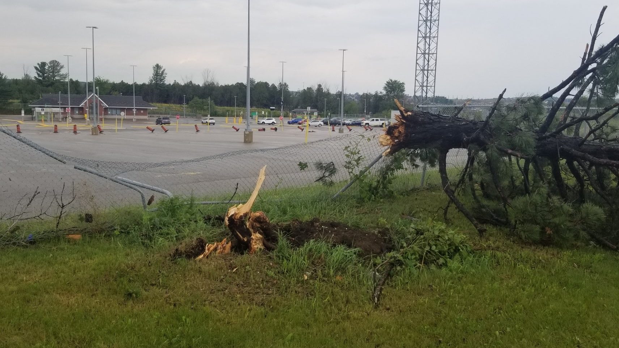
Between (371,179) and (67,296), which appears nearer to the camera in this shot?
(67,296)

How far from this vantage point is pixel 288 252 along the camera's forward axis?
16.3 feet

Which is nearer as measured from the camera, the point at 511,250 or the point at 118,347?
the point at 118,347

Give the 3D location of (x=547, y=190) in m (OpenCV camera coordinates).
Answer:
(2.65, 0.19, 6.02)

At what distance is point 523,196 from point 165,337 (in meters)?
4.13

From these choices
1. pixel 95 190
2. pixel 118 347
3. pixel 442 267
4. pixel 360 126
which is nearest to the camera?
pixel 118 347

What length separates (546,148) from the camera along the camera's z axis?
21.7ft

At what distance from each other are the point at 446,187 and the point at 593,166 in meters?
2.15

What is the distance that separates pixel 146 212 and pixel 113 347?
277 cm

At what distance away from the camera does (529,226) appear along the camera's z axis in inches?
224

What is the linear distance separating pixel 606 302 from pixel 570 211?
148cm

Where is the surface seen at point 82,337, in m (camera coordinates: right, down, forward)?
(-1.47, 1.05, 3.55)

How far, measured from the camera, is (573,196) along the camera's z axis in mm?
6816

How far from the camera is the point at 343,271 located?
4789 millimetres

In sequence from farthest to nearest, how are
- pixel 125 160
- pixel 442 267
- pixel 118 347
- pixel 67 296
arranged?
pixel 125 160
pixel 442 267
pixel 67 296
pixel 118 347

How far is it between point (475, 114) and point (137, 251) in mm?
6071

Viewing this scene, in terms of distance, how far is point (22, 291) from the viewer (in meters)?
4.27

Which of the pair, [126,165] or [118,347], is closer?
[118,347]

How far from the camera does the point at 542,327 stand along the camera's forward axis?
385 cm

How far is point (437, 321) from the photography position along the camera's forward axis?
3.93 meters

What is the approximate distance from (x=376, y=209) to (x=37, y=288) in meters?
4.31

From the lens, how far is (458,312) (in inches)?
161

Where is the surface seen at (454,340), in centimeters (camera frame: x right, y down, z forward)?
(98, 112, 367)
